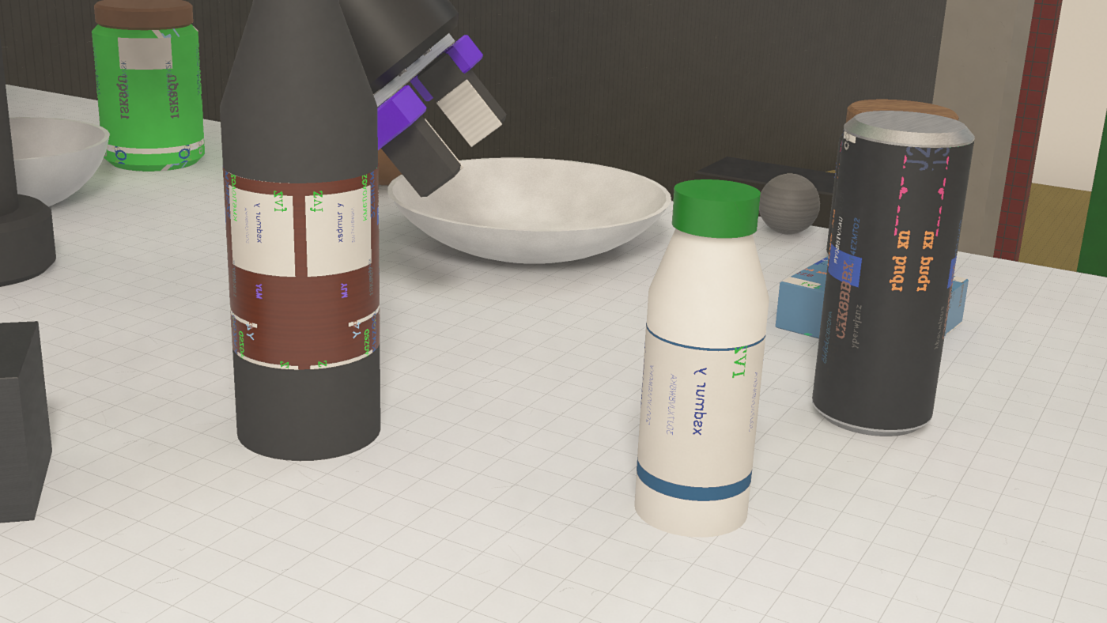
The camera is separated from the bowl seen at (534, 207) by 85.7 cm.
The depth of the ball seen at (789, 204) exceeds that of the spot at pixel (160, 391) by 25.0 cm.
The distance of the ball seen at (789, 204) from the bowl seen at (534, 207) is about 16.8 cm.
The range from the camera to the can seen at (890, 269) is 52.9 cm.
Comparing the spot at pixel (543, 150) and the spot at pixel (364, 198), the smaller distance from the camera belongs to the spot at pixel (364, 198).
Between the can seen at (890, 269) and the bottle seen at (703, 364), the distance is 12.5 cm.
A string stretched from the spot at pixel (322, 313) to the spot at pixel (316, 239) would measure 3.0 cm.
